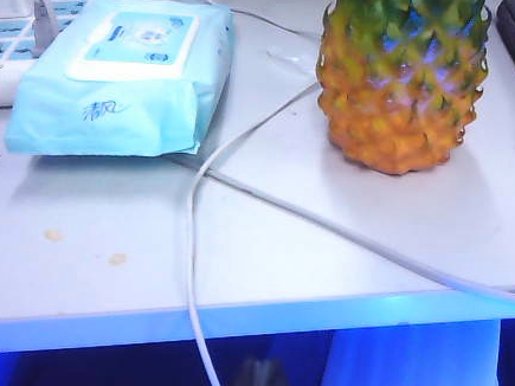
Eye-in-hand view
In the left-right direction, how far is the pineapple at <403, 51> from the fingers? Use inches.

My estimate is 2.1 in right.

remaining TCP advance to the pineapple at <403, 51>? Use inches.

About 8.3 in.

